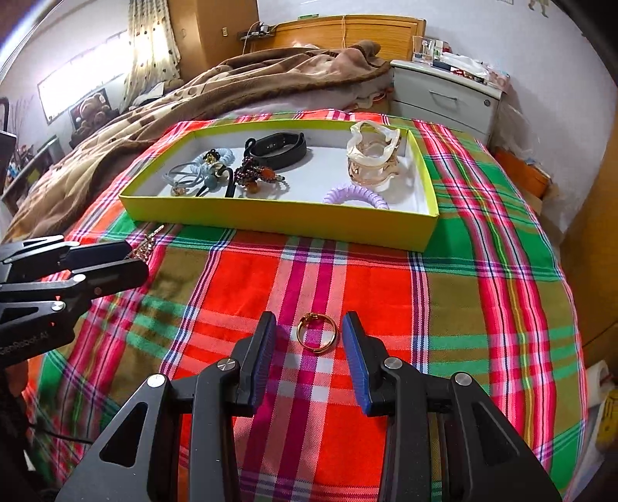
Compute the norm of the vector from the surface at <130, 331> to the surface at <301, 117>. 13.8 in
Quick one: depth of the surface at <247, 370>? 3.0 in
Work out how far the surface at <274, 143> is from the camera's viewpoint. 9.5 in
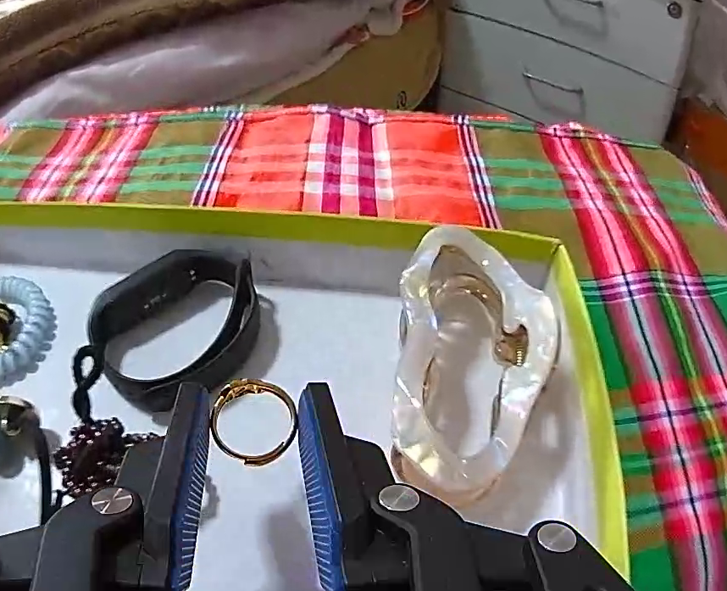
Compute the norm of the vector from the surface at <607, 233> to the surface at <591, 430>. 5.0 in
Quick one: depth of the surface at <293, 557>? 5.3 in
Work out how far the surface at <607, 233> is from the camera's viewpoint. 9.3 in
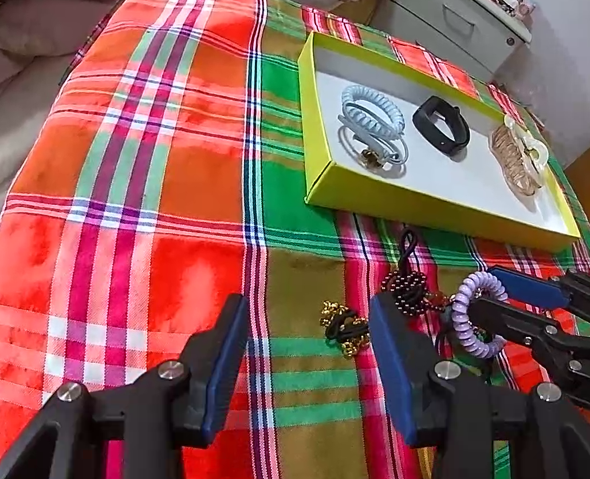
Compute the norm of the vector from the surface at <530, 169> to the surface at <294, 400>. 11.3 in
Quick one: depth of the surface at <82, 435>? 2.3 in
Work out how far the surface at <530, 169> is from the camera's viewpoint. 10.7 in
